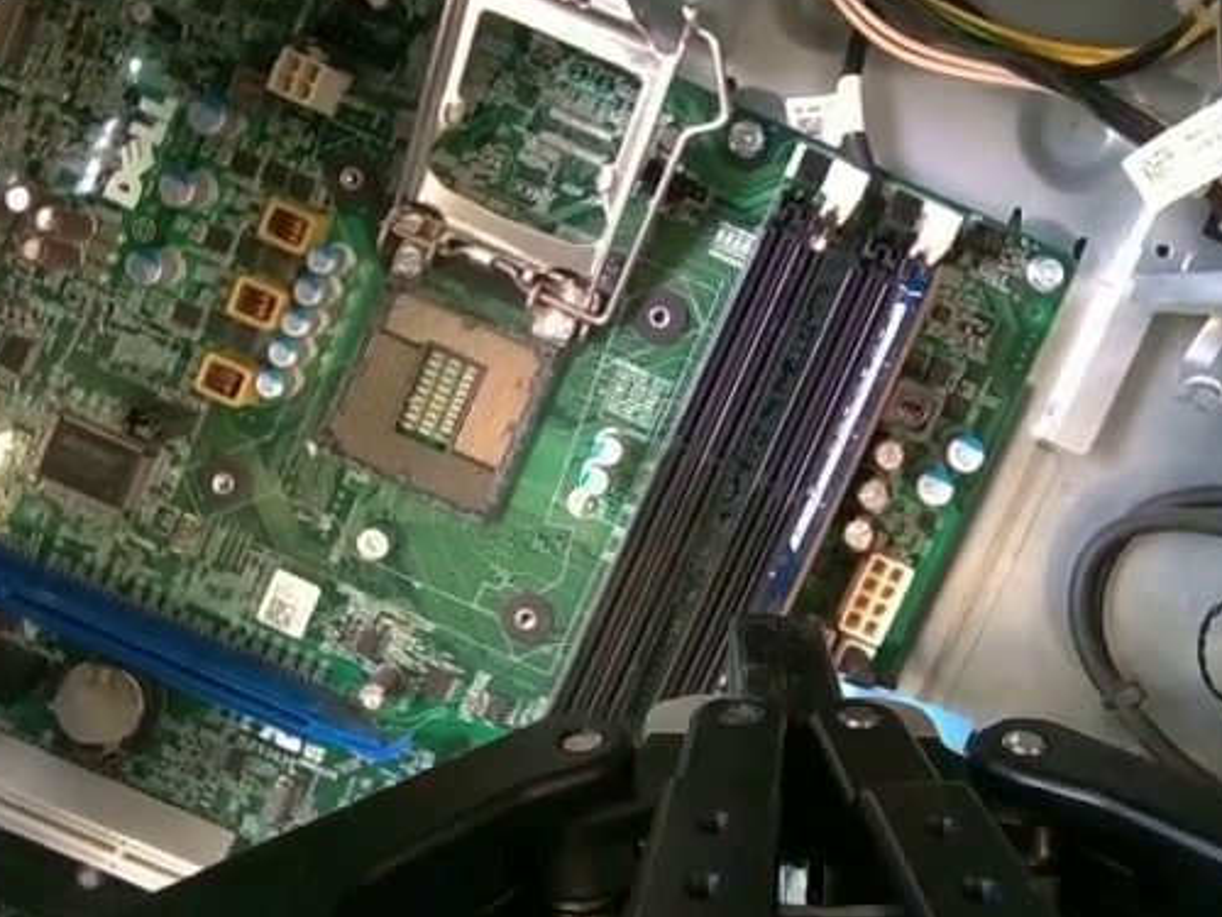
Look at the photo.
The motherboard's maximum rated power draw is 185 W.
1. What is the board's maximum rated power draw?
185 W
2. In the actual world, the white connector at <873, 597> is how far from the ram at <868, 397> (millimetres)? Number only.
49
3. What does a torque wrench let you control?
How tightly a fastener is turned
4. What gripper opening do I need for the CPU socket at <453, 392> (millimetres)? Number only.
40
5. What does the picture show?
A black gripper is held over a green computer motherboard with an open, empty processor socket and a row of memory slots, mounted in a metal case.
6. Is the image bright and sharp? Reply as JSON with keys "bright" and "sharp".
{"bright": true, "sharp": false}
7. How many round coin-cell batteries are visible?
One
